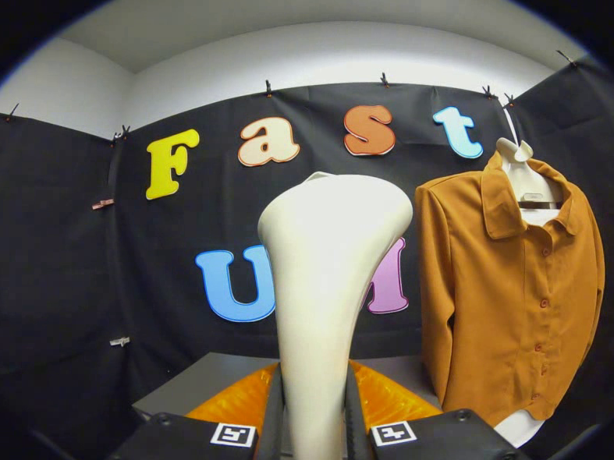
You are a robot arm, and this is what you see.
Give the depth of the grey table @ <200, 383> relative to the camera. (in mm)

405 mm

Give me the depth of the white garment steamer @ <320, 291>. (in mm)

122 mm

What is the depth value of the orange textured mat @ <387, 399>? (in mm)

81 mm

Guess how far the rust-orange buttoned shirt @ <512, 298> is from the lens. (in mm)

291 mm

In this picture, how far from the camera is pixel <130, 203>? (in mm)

965 mm

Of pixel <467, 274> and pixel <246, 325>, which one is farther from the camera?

pixel <246, 325>

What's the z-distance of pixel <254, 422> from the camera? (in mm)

68 mm

